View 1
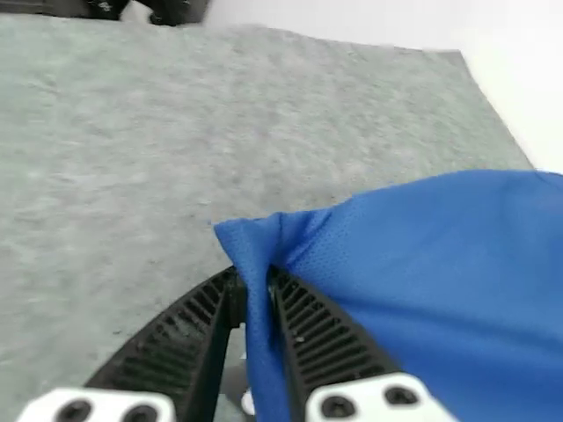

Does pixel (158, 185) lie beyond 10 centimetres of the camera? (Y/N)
Y
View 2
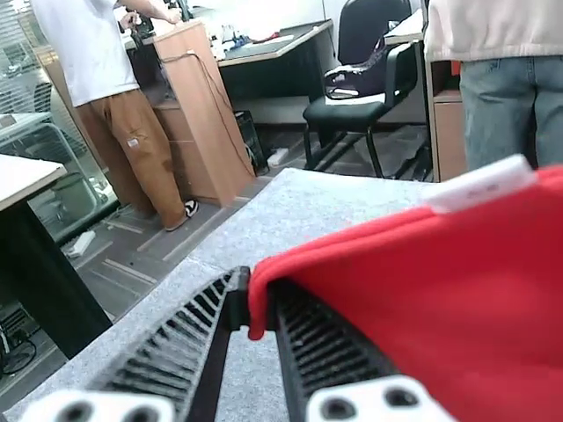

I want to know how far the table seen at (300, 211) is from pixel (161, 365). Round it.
60 centimetres
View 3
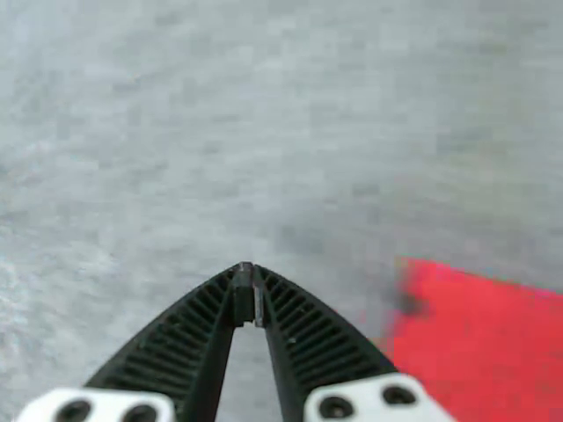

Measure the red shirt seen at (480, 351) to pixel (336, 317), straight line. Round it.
10 centimetres
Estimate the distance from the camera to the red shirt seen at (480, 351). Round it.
17 centimetres
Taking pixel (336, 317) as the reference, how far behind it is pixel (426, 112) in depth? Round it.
5 centimetres
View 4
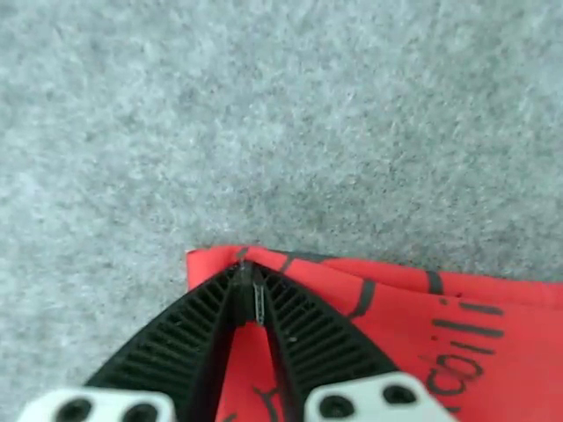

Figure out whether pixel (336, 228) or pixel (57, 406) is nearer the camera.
Pixel (57, 406)
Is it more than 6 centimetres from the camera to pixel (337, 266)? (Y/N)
Y
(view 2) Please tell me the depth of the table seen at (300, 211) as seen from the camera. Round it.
68 centimetres
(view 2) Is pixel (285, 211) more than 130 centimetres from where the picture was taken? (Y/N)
N
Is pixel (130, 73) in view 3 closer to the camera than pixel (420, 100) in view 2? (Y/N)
Y
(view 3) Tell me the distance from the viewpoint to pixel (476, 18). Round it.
14 centimetres
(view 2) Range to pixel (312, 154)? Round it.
227 centimetres
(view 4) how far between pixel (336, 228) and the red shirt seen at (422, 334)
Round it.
4 centimetres
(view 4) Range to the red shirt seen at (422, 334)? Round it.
12 centimetres
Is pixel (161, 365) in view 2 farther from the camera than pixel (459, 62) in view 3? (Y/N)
N
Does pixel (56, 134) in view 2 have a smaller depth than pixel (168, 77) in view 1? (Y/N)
N
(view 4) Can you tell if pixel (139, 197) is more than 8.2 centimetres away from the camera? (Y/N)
Y
